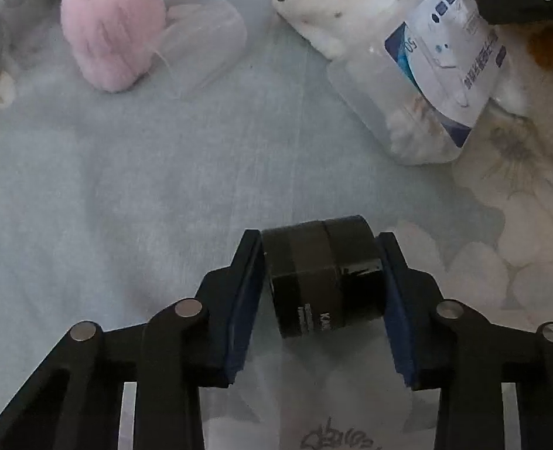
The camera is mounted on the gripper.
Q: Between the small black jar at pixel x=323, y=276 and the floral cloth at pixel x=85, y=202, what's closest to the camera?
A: The small black jar.
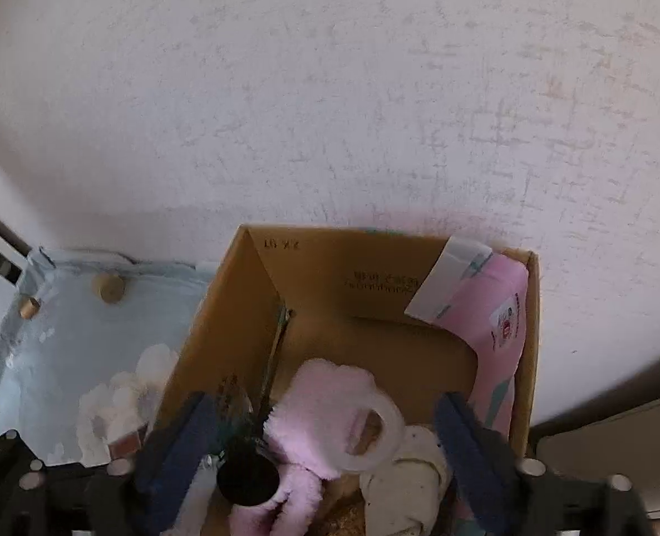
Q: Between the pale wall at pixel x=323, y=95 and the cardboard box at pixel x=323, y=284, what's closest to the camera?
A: The pale wall.
